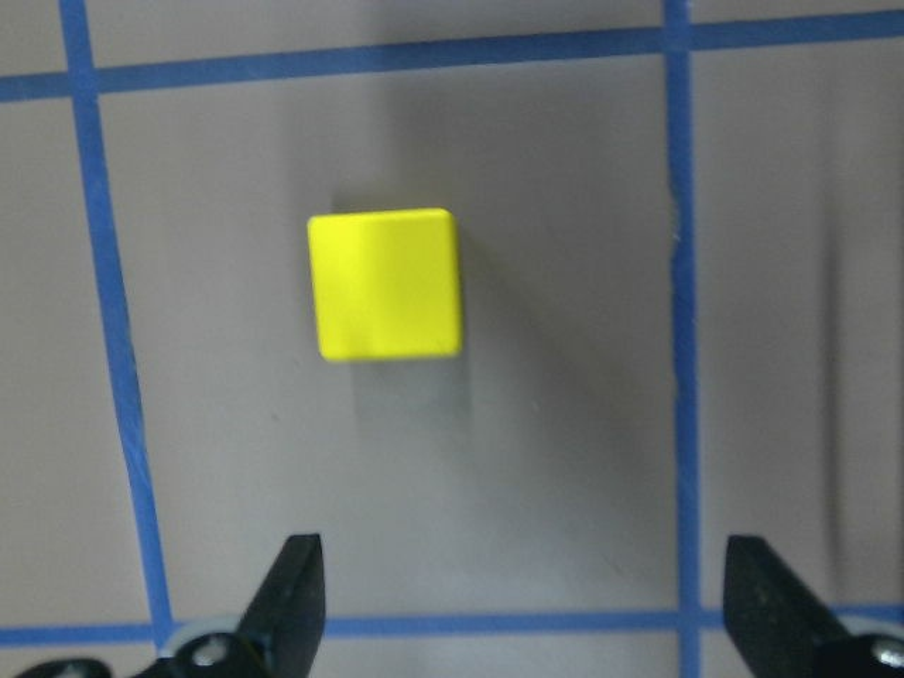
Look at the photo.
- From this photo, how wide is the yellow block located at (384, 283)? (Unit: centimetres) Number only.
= 5.1
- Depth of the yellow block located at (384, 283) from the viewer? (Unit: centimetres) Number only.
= 22.5
